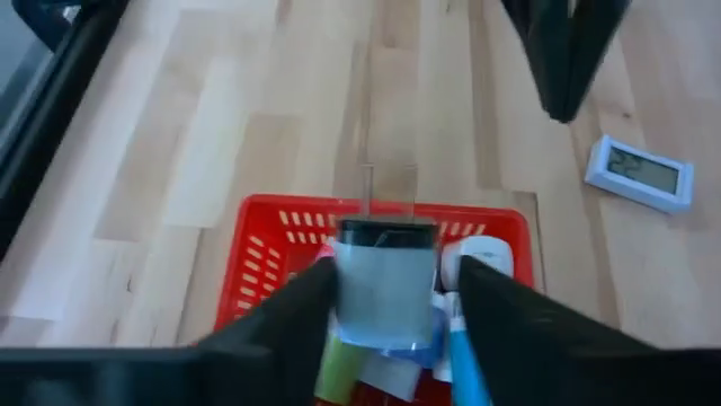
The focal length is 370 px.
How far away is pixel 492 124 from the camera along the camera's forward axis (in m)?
0.282

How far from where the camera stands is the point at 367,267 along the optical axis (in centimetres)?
9.7

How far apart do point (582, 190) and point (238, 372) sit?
27.8 centimetres

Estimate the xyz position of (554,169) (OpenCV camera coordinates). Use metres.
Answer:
(0.140, -0.027, 0.266)

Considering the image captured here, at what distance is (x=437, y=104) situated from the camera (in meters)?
0.290

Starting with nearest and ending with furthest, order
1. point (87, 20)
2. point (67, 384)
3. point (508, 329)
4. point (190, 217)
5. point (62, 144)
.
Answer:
1. point (67, 384)
2. point (508, 329)
3. point (190, 217)
4. point (62, 144)
5. point (87, 20)

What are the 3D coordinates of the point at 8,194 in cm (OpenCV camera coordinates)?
(-24.5, -0.8, 24.9)

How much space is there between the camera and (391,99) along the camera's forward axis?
29.2cm

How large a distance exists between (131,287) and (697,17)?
0.508 meters

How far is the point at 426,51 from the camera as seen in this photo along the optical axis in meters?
0.312

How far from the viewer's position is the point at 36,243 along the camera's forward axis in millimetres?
247

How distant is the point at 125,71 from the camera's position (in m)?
0.306

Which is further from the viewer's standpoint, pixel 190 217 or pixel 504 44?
pixel 504 44

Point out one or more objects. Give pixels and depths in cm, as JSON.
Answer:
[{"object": "red bin", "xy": [272, 214], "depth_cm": 20.5}]

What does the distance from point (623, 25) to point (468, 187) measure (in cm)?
22.4

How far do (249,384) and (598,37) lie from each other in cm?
15.2

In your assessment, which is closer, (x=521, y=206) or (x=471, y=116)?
(x=521, y=206)

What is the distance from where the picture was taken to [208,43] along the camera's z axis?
0.318 m
